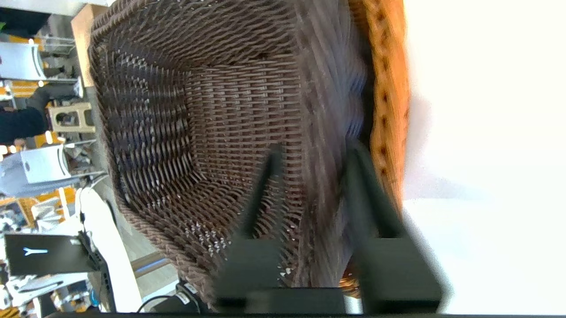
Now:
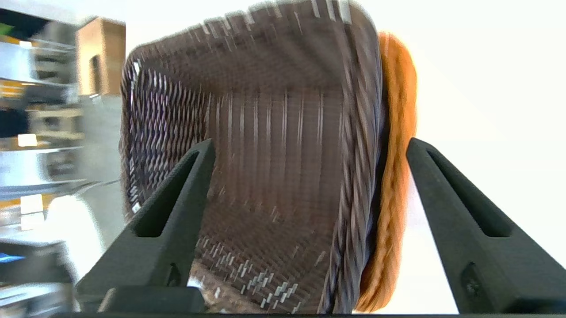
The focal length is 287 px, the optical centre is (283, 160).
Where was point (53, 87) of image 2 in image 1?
[62, 82]
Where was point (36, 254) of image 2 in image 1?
[62, 246]
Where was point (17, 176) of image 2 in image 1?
[39, 173]
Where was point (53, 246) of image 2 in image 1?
[76, 237]
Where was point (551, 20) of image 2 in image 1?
out of view
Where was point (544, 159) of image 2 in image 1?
out of view
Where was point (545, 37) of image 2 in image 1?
out of view
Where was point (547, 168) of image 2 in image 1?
out of view
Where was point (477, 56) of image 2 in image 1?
out of view
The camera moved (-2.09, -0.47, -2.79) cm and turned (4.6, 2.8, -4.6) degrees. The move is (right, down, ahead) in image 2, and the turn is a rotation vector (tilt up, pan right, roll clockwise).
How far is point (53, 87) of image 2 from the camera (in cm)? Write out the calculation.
Match in image 1: (62, 82)
Lens distortion: small
Without the rotation = (62, 82) rotated by (-4.6, -2.8, 4.6) degrees = (50, 86)
Parallax in x = 50 - 53 = -3 px, too small to triangulate
Depth ≈ 352.1 cm
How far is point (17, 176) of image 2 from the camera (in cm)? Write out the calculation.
Match in image 1: (39, 173)
Lens distortion: small
Without the rotation = (39, 173) rotated by (-4.6, -2.8, 4.6) degrees = (11, 176)
Parallax in x = 11 - 17 = -6 px, too small to triangulate
Depth ≈ 306.1 cm
